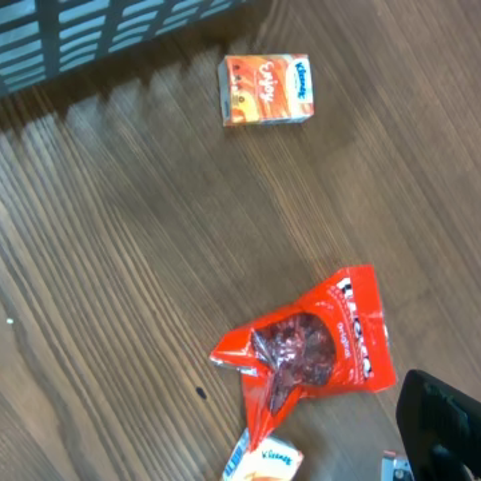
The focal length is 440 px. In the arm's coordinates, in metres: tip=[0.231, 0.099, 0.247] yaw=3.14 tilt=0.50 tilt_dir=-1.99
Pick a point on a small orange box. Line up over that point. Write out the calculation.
Small orange box: at (266, 80)
Going straight down, the gripper lands at: (109, 283)
Error right in the image ≈ 0.121 m
Error up in the image ≈ 0.163 m
Image right, in the arm's axes = (cos(yaw), sin(yaw)) = (cos(3.14), sin(3.14)) = (-1.000, 0.002)
Image up, in the arm's axes = (-sin(yaw), cos(yaw)) = (-0.002, -1.000)
Move = error right * image right + error up * image up = 0.121 * (-1.000, 0.002) + 0.163 * (-0.002, -1.000) = (-0.121, -0.163) m
Target = tip + move = (0.231, 0.099) + (-0.121, -0.163) = (0.110, -0.064) m
Length of the move = sqrt((-0.121)^2 + (-0.163)^2) = 0.203 m
Lined up before moving (within 0.02 m)? 0.203 >= 0.02, so no
